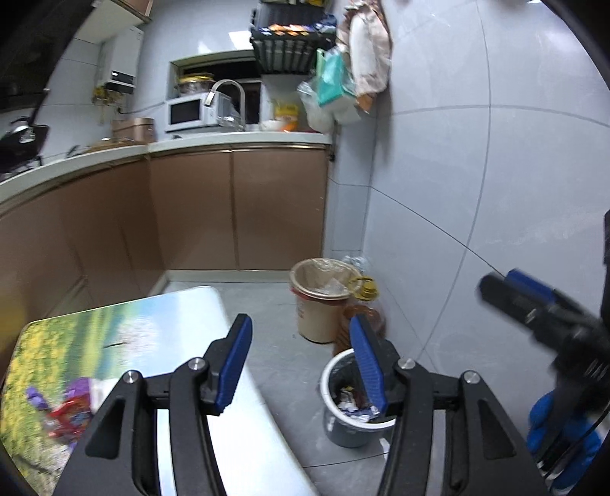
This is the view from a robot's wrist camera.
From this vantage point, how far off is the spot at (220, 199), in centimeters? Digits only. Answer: 105.8
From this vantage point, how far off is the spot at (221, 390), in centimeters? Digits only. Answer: 6.6
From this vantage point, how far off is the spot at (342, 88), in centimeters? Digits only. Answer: 64.5
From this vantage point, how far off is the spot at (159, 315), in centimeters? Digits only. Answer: 38.5
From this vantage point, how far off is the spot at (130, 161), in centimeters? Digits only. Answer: 75.8
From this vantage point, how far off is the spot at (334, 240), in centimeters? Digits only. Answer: 103.4
